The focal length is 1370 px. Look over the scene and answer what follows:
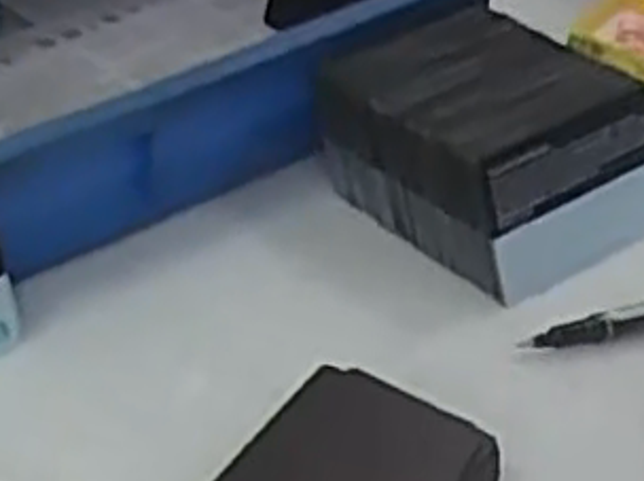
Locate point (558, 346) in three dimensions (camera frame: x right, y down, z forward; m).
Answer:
(0.077, 0.035, 0.459)

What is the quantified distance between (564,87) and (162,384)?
18.2 centimetres

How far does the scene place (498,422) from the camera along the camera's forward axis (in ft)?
1.41

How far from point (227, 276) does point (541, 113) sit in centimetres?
12.3

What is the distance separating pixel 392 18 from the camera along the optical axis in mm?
531

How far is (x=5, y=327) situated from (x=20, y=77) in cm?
17.8

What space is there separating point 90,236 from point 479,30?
0.17m

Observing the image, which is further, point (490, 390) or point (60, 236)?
point (60, 236)

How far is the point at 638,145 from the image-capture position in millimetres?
507

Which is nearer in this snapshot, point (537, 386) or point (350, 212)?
point (537, 386)

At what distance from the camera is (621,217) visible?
0.51m

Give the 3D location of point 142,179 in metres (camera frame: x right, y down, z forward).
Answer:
(-0.064, -0.022, 0.493)

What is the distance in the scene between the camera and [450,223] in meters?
0.48

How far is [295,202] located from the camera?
0.54 meters

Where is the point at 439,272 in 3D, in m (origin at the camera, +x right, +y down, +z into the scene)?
(0.042, 0.011, 0.497)

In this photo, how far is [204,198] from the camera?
52.5cm

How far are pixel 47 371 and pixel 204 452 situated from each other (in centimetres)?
6.2

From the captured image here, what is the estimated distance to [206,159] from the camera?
51.5cm

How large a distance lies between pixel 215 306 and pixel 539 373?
0.367 feet

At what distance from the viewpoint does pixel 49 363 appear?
1.467 ft
